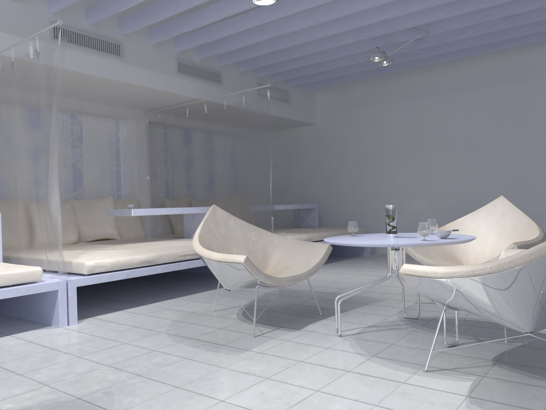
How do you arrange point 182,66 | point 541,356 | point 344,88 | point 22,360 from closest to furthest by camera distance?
1. point 541,356
2. point 22,360
3. point 182,66
4. point 344,88

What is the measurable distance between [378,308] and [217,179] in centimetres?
262

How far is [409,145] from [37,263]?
4979 mm

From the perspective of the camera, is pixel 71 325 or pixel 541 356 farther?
pixel 71 325

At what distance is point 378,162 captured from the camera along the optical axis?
6.87 meters

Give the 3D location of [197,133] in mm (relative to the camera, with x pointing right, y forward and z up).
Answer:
(-880, 5477, 831)

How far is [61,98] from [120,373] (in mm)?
3953

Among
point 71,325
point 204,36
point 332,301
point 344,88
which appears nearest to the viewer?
point 71,325

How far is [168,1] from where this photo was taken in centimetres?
419

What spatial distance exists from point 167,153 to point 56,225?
2.83 m

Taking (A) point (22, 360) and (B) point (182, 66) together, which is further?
(B) point (182, 66)

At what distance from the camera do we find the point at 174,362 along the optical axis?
2271 mm

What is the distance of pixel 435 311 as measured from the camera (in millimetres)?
3141

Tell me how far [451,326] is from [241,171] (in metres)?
2.91

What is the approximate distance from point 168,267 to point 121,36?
243cm

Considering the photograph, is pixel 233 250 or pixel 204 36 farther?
pixel 204 36

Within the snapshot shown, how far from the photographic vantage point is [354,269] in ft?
17.2

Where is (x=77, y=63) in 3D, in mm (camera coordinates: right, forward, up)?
(-1765, 4258, 1270)

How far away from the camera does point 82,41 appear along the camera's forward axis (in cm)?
429

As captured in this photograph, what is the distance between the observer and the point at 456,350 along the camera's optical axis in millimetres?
2311

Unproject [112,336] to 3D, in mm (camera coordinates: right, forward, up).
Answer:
(-939, 2772, -771)

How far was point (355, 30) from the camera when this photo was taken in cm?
501

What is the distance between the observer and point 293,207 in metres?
6.52
